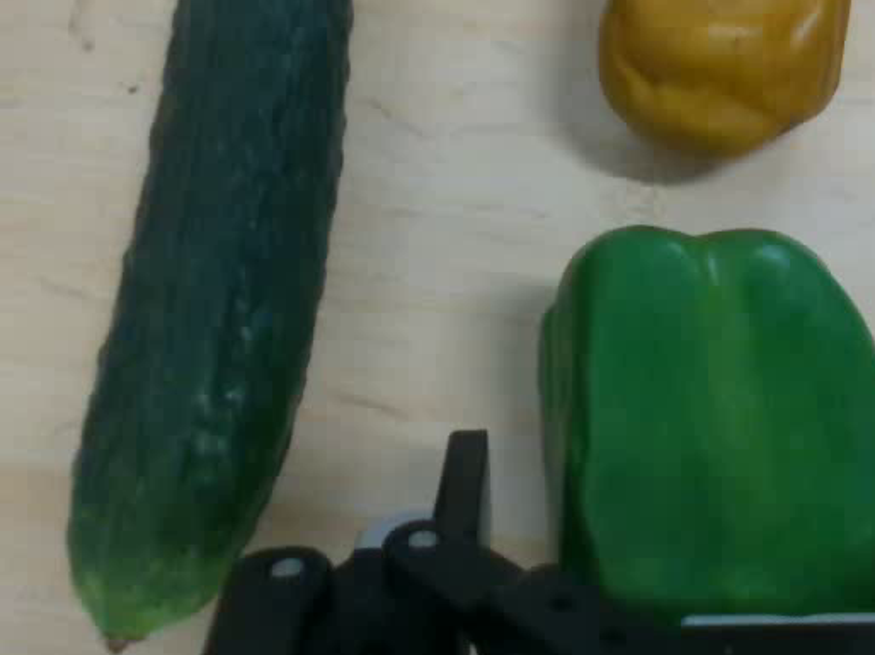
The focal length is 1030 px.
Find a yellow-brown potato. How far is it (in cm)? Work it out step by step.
Position in the image: (729, 34)
Opposite edges: (600, 45), (843, 45)
Span in pixels = 843 - 600 = 243 px
True span ≈ 5.2 cm
Depth = focal length * true span / span in pixels = 1030 * 5.2 / 243 = 22.0 cm
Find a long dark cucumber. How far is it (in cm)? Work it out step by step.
Position in the image: (223, 305)
Opposite edges: (122, 265), (317, 308)
Span in pixels = sqrt((317 - 122)^2 + (308 - 265)^2) = 200 px
True span ≈ 3.8 cm
Depth = focal length * true span / span in pixels = 1030 * 3.8 / 200 = 19.6 cm
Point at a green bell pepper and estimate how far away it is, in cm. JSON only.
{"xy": [732, 424], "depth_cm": 18.0}
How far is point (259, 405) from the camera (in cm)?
19.7
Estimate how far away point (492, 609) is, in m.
0.115
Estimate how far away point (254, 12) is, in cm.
21.5
